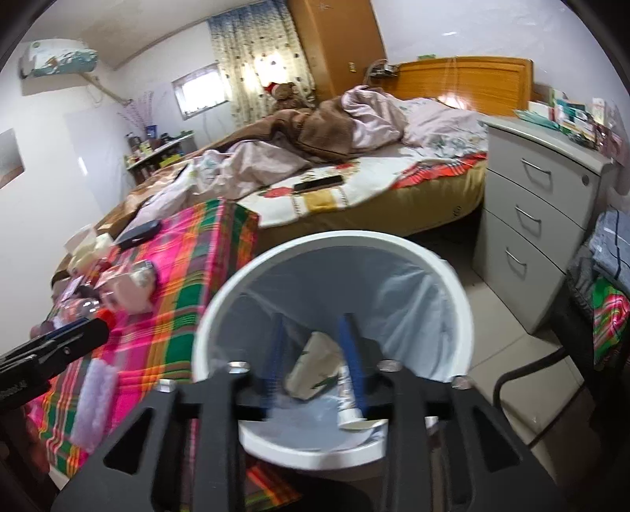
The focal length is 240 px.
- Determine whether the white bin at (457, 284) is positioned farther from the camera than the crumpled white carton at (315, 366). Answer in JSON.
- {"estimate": false}
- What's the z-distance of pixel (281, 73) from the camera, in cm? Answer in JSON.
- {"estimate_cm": 201.4}
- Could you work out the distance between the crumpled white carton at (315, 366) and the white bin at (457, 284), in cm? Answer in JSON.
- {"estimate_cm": 20.5}
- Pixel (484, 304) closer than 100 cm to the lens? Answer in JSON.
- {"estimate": true}
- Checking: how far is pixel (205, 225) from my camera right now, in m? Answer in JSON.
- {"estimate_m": 0.408}
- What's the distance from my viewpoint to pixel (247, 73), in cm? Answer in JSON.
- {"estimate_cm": 193.4}
